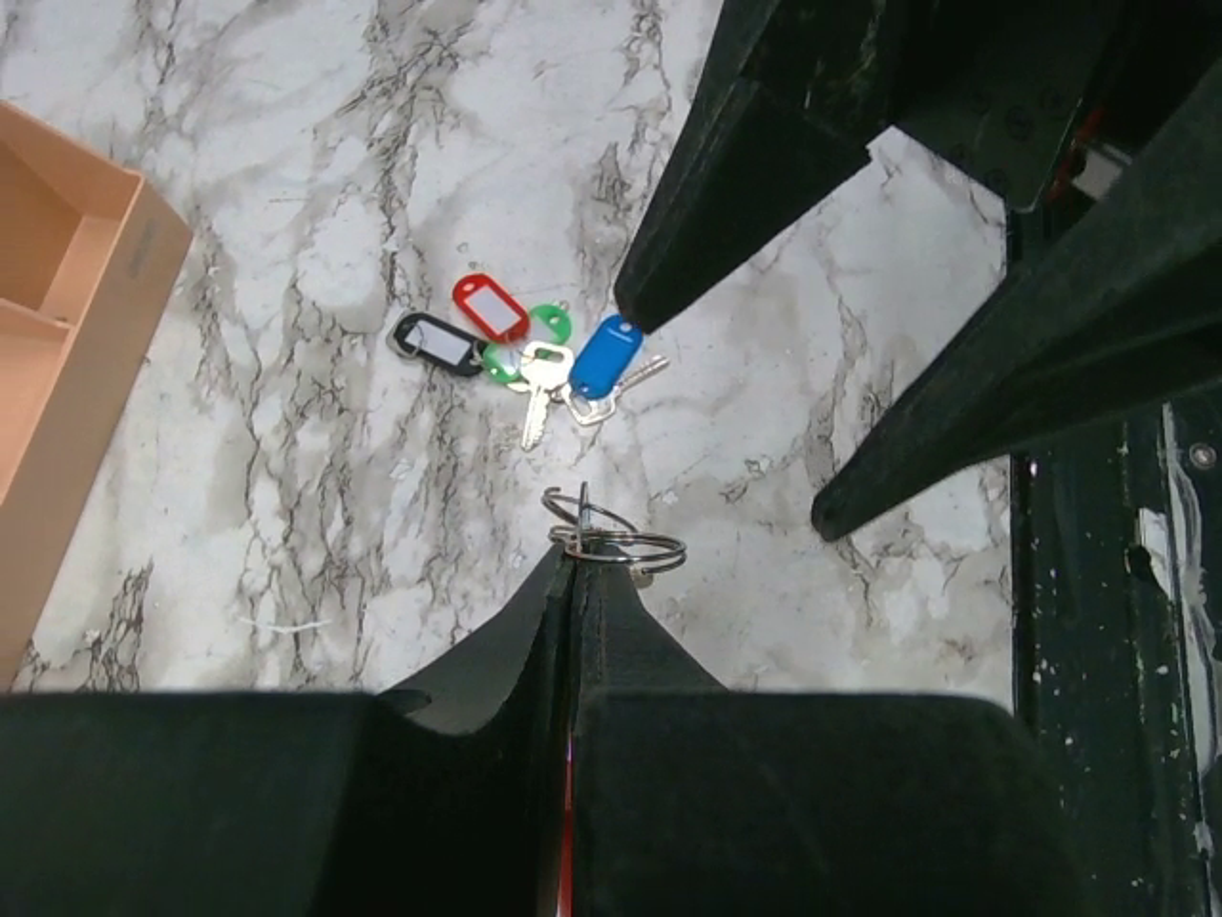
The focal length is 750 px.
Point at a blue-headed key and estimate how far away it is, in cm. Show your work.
Position in the image: (608, 352)
Endpoints: (584, 345), (622, 370)
Span in the image = sqrt((622 - 584)^2 + (370 - 345)^2) = 45 px
Real span ≈ 2.2 cm
Depth = focal length * real span / span in the image = 750 * 2.2 / 45 = 36.7 cm
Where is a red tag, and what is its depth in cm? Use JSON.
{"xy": [489, 306], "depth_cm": 36.3}
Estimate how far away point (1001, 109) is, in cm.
14.3
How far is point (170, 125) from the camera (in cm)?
40.9
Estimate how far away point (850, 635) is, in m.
0.315
